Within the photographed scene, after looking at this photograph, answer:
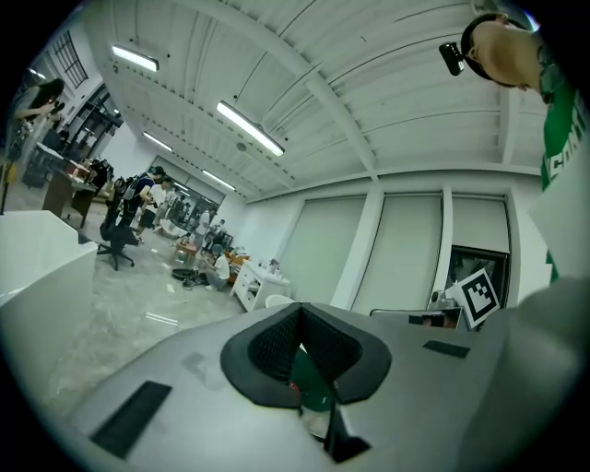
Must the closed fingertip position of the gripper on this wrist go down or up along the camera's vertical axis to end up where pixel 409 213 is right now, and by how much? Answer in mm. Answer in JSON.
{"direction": "up", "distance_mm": 344}

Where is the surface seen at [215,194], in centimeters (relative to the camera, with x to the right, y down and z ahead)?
(-304.1, -156.6, 462.6)

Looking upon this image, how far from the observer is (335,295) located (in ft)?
5.240

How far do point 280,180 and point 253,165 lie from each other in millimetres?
894

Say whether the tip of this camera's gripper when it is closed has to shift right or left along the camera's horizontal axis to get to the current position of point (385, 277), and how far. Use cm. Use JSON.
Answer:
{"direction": "right", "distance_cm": 100.6}

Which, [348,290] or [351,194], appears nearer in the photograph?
[348,290]

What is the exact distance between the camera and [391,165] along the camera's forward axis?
150.3 cm

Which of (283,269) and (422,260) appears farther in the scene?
(283,269)

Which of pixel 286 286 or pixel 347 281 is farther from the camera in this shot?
pixel 286 286

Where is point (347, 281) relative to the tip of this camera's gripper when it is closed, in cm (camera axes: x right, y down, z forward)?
(58.5, 49.0, 146.2)

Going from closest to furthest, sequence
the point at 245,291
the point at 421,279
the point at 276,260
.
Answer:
the point at 421,279, the point at 245,291, the point at 276,260

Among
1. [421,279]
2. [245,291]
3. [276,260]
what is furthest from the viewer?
[276,260]

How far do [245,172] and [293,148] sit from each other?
213.9 centimetres

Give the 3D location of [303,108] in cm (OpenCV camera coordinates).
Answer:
(7.9, -159.4, 137.5)

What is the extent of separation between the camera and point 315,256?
7.500 feet

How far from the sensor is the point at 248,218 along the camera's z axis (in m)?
5.092

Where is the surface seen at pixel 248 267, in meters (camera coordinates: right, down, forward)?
(-0.873, 0.565, 2.383)

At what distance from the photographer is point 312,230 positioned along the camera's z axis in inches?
103.41

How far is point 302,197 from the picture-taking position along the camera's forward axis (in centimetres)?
308.1

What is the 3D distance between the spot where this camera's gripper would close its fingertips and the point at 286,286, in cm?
219.2

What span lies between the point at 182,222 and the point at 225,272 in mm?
3374

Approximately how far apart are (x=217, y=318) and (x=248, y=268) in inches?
39.01

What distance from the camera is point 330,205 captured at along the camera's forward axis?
256.5 centimetres

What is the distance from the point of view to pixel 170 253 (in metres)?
2.665

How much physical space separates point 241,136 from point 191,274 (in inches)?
107.54

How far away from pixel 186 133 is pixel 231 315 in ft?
13.858

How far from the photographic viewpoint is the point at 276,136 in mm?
2015
